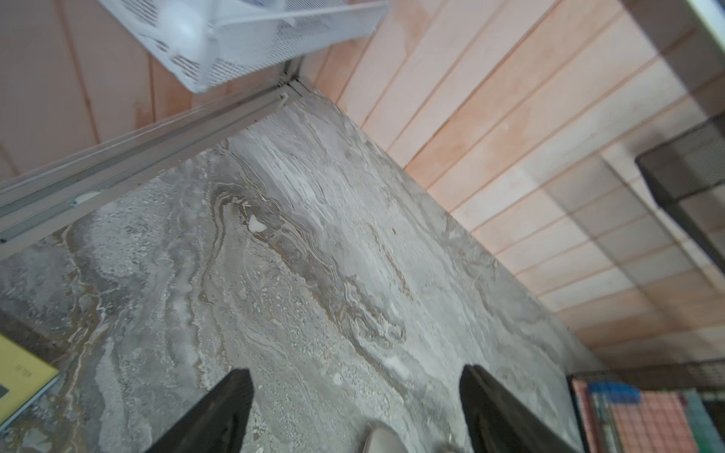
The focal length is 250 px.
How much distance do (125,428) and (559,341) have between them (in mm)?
670

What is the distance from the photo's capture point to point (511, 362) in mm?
407

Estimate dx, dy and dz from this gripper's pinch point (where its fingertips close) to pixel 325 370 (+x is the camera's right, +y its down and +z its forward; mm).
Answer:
(-30, 78, 157)

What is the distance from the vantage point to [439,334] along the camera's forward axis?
1.152 ft

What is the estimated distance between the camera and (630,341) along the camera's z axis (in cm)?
55.8

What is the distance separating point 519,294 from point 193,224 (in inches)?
22.48

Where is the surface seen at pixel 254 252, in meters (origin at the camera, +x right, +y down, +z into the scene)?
(-0.106, 0.021, 0.266)

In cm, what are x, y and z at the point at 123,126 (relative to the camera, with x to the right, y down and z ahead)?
(-25.5, -10.8, 27.8)

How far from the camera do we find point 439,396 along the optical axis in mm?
309

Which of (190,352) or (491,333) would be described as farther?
(491,333)

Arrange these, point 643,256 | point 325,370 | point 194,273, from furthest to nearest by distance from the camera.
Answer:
point 643,256, point 325,370, point 194,273

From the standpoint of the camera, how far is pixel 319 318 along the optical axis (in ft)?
0.891

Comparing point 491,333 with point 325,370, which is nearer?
point 325,370

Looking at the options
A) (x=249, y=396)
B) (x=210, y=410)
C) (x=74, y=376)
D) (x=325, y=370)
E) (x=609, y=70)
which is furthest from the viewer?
(x=609, y=70)

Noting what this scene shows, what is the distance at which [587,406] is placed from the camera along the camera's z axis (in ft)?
1.416

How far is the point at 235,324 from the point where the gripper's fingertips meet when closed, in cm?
17.5

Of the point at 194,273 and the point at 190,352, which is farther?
the point at 194,273

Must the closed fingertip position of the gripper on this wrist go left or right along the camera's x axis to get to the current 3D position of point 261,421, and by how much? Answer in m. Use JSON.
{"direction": "left", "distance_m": 0.078}

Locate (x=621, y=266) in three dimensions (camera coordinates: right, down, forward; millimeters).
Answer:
(503, 62, 480)

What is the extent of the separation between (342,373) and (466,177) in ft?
1.297

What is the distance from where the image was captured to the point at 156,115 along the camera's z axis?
0.304 m

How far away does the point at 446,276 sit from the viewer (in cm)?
41.5

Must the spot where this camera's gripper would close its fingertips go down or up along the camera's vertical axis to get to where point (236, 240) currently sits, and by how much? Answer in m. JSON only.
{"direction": "up", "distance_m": 0.042}

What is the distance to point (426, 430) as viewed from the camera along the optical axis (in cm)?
28.1

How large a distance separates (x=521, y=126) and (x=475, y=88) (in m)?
0.096

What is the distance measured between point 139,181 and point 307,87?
1.000 feet

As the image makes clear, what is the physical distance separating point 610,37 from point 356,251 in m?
0.413
